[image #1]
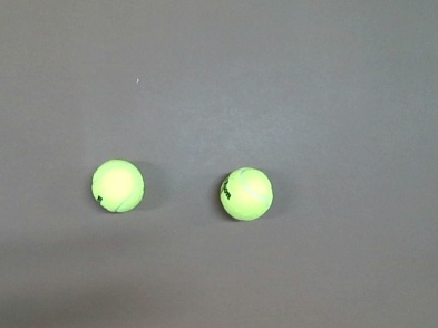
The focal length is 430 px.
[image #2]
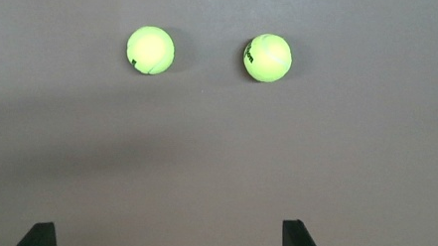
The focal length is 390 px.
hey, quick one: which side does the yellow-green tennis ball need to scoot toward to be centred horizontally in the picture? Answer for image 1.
Right.

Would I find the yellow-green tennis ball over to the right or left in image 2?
Left.

